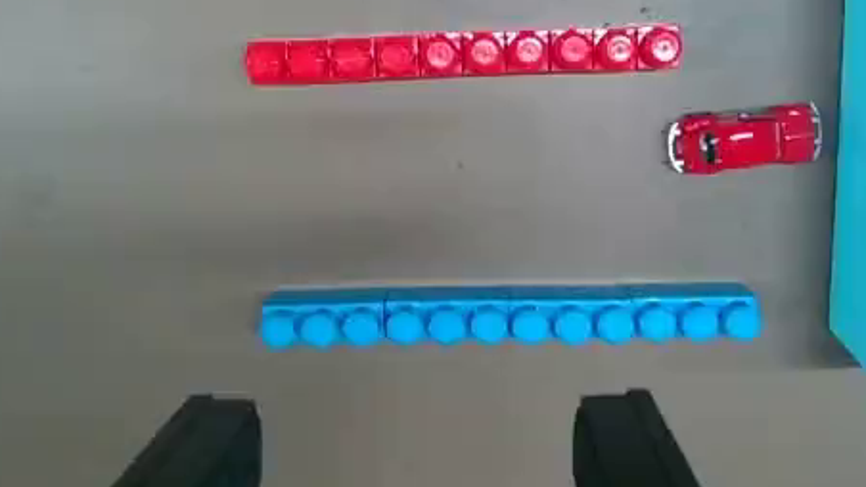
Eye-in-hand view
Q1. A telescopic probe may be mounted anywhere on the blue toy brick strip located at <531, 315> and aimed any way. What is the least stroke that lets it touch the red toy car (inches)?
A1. around 3.4 in

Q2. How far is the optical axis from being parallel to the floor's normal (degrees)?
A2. around 16°

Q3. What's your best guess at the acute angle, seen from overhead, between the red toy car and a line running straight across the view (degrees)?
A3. around 7°

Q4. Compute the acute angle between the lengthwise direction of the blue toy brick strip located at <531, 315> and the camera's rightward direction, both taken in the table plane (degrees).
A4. around 2°

